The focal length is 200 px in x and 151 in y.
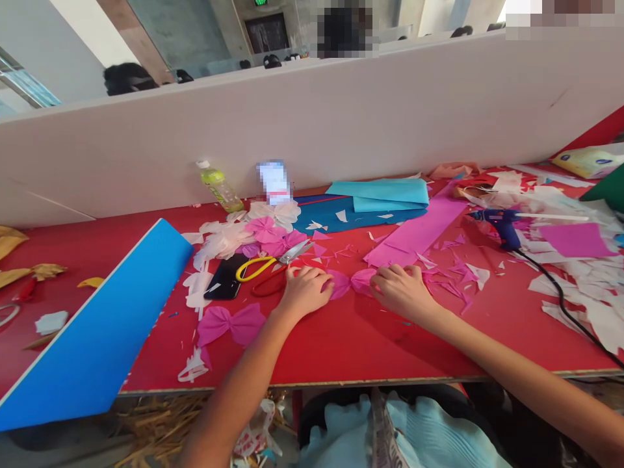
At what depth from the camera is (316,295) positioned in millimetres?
348

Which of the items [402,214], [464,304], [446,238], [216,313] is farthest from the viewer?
[402,214]

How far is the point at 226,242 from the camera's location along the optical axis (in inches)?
19.68

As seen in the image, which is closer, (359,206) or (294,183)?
(359,206)

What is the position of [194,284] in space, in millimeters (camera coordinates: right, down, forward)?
(-268, 152, 462)

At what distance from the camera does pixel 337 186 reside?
64.0 centimetres

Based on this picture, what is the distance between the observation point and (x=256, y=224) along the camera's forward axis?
1.808 ft

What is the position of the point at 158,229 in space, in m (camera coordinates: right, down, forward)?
(-0.325, -0.014, 0.429)

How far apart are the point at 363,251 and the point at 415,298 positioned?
191mm

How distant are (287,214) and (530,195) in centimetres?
59.7

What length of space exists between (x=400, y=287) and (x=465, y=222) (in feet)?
1.14

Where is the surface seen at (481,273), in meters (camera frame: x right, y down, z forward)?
(0.328, 0.101, 0.395)

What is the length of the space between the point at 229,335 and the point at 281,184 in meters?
0.49

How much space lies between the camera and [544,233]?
42.7 cm

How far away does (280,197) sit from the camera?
599 millimetres

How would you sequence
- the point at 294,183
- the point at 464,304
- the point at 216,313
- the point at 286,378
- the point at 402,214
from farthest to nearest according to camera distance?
the point at 294,183
the point at 402,214
the point at 216,313
the point at 464,304
the point at 286,378

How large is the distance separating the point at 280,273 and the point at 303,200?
304mm

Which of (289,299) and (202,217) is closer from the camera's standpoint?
(289,299)

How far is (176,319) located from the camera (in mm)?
409

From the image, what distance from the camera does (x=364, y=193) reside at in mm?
602

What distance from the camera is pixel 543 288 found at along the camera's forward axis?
0.36m

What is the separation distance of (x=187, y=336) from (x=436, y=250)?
55.1 centimetres

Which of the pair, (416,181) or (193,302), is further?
(416,181)
